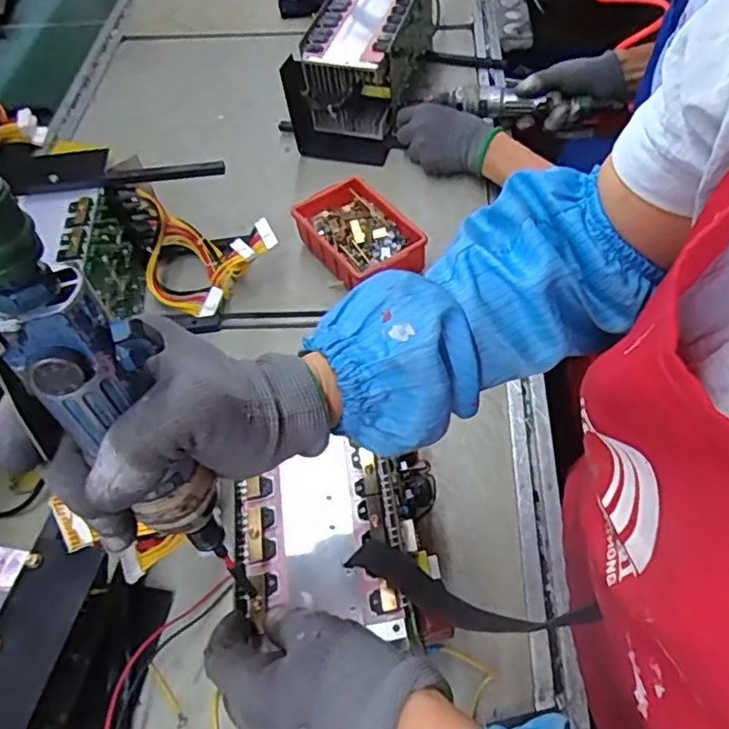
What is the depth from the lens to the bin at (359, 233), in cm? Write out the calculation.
Opposite edges: (333, 184), (421, 272)
Real size across the view ≈ 14.7 cm
Apparent size = √((421 − 333)² + (272 − 184)²) = 124 px
Focal length ≈ 620 px
Distance = focal length × real size / apparent size = 620 × 14.7 / 124 = 73.5 cm
